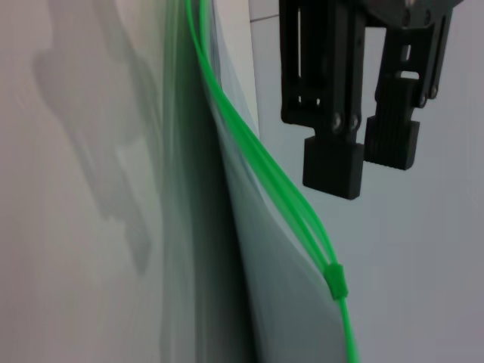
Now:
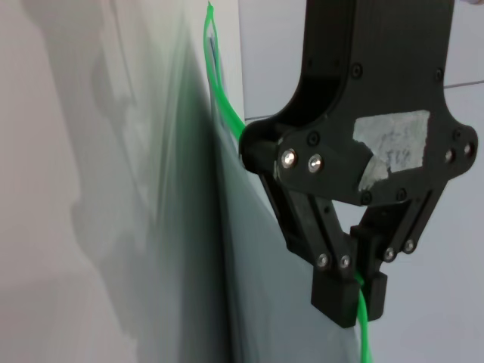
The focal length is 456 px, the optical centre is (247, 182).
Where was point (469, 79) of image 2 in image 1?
out of view
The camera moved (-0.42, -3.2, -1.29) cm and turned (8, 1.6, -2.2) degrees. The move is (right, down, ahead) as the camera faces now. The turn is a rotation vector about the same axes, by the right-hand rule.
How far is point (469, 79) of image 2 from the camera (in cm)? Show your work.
Match in image 1: out of view, so can't triangulate
Depth by eye ~ 48.7 cm
